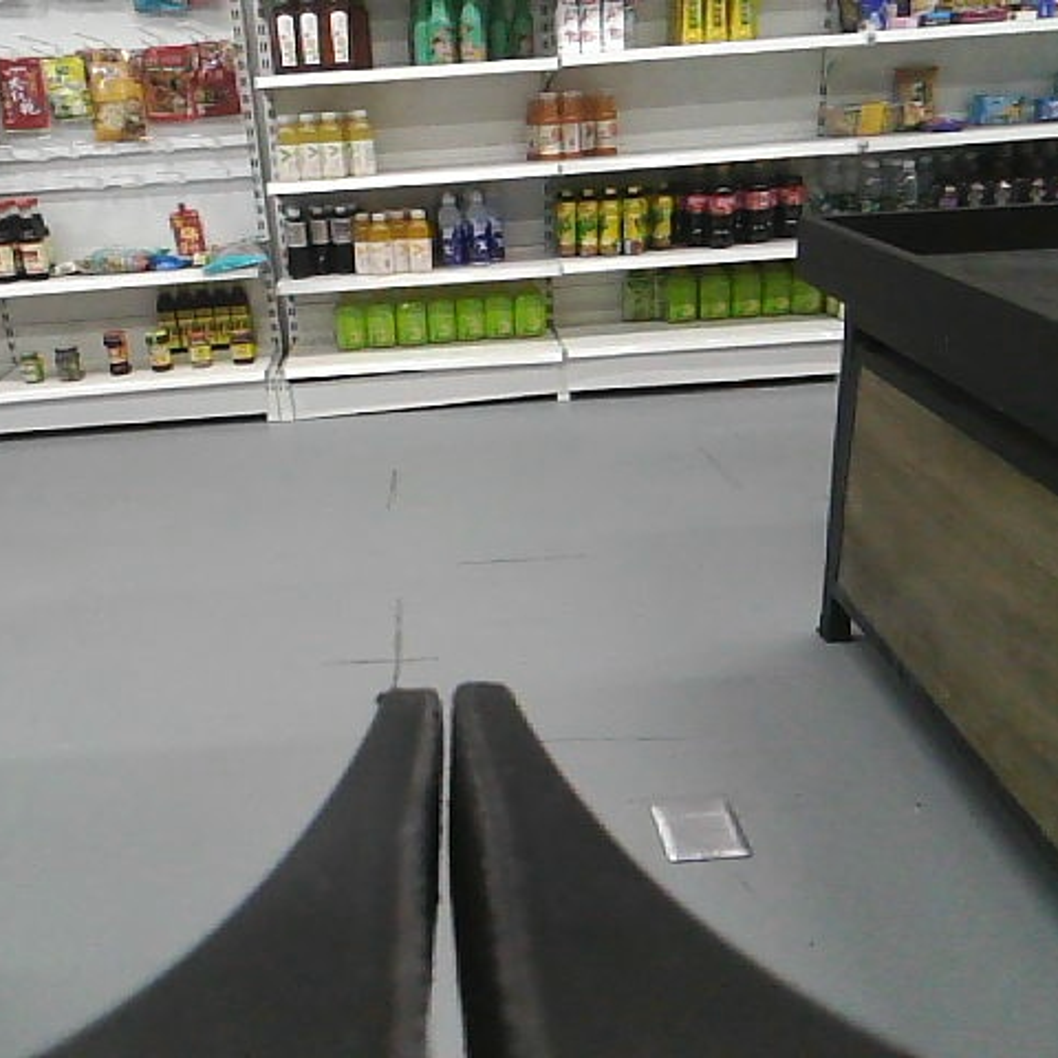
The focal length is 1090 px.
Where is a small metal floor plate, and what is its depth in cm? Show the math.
Position in the image: (699, 827)
Edges: (659, 834), (738, 826)
Apparent size = √((738 − 659)² + (834 − 826)²) = 79 px
True size ≈ 11.1 cm
Distance = focal length × true size ÷ apparent size = 1090 × 11.1 ÷ 79 = 153.2 cm
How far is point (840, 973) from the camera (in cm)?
128.8
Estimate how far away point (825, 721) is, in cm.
176.1
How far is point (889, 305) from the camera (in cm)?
144.1
